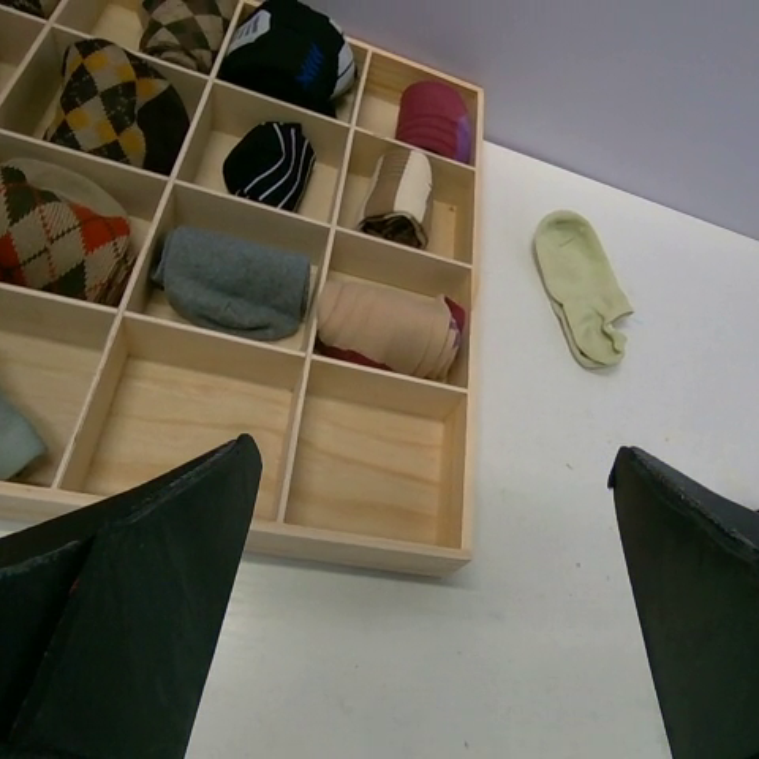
Operator: Which of the beige roll @ (386,326) or the grey roll @ (237,280) does not have the other one to its left, from the camera's view? Return JSON.
Robot: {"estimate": "the grey roll"}
Operator: Which side edge of the image, left or right, would the grey roll @ (237,280) reach if pushed sideways along the longest route out? Return JSON.
Robot: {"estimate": "right"}
